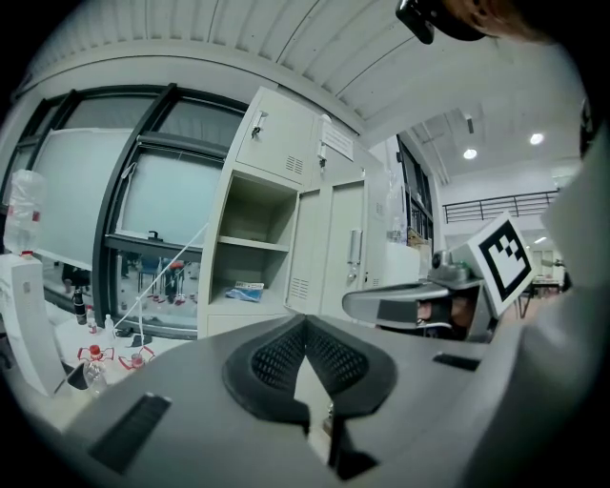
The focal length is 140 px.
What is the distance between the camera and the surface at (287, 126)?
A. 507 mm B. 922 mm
A
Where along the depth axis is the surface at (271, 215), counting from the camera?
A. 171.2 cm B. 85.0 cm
B
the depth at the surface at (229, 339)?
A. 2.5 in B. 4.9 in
A
